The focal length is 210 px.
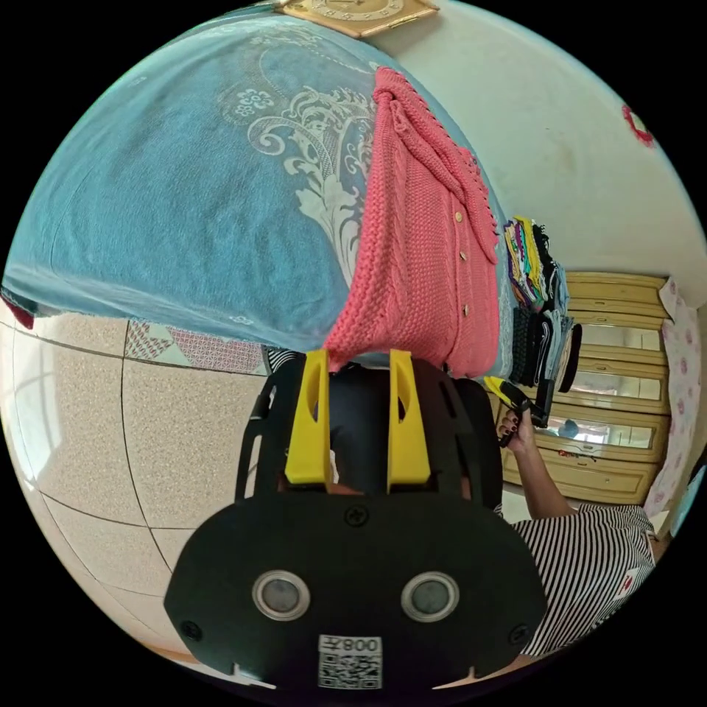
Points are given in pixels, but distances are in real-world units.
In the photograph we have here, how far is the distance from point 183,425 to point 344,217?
0.788 m

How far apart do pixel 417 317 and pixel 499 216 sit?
1.165 m

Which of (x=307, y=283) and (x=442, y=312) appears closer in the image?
(x=307, y=283)

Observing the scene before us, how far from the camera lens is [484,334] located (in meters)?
0.430

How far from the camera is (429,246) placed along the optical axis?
25.7cm

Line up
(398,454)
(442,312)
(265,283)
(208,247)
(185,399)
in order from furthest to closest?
1. (185,399)
2. (442,312)
3. (265,283)
4. (208,247)
5. (398,454)

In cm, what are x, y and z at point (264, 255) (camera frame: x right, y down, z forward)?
(-7.2, -8.0, 13.9)

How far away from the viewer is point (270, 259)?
0.143 m

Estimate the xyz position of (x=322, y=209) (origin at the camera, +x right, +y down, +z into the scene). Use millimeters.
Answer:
(-32, -135, 157)

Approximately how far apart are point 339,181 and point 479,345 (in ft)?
1.314

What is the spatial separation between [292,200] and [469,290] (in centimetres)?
34.4

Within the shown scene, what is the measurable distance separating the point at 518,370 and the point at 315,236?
1.197 meters

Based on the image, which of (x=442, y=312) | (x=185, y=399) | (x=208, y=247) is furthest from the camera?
(x=185, y=399)

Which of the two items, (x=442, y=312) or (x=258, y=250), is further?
(x=442, y=312)

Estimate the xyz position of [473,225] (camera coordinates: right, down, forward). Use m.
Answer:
(0.280, -0.324, 0.396)

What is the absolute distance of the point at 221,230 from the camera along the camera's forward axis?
112 mm

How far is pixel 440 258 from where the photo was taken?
0.276 m

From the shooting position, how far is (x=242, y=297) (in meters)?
0.147

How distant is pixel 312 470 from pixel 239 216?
16.7 centimetres

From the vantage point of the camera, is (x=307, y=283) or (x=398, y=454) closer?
(x=398, y=454)

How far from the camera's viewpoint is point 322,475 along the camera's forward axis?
6.2cm

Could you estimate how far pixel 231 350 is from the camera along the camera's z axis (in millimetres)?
669

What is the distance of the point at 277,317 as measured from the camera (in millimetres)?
180
